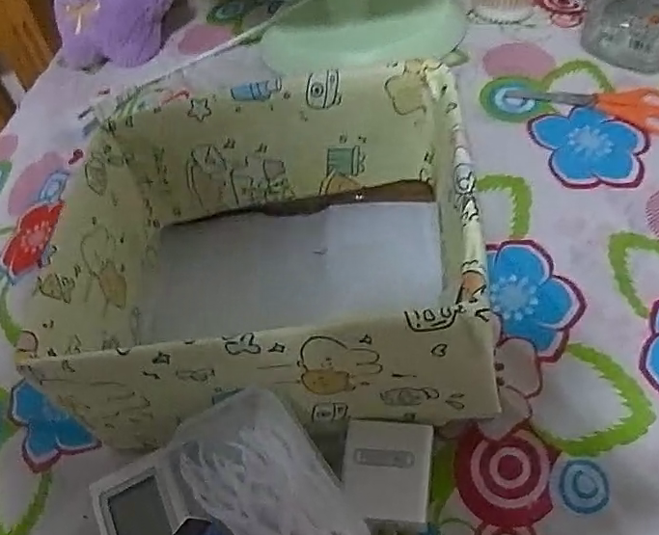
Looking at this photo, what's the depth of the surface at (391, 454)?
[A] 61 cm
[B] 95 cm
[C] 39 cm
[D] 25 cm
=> D
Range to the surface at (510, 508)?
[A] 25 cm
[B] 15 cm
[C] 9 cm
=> A
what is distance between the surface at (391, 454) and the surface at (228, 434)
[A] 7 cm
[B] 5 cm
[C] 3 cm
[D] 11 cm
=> A
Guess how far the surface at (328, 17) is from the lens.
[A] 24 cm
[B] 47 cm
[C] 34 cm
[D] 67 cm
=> B
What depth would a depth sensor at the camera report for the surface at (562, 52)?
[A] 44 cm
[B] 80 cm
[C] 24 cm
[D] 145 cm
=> A
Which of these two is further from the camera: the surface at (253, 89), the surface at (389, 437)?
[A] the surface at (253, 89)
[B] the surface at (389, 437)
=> A
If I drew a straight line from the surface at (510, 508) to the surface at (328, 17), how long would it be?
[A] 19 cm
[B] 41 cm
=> B
